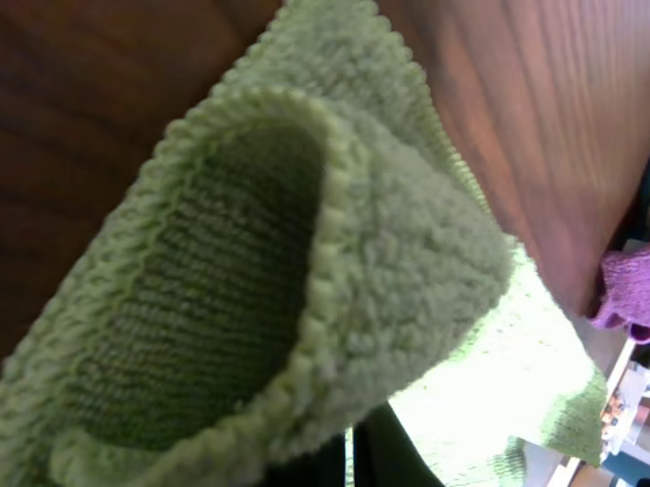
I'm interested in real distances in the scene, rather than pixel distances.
### How far apart, point to point, are point <444, 84> and point <503, 221>?
Around 6.7 centimeters

### i need the depth for point <244, 429>
Around 4.8 centimeters

### If you measured from the camera, would point <584, 223> or point <444, 84> be closer?
Point <444, 84>

### I wonder if point <512, 422> is further away from the camera than point <631, 388>.
No

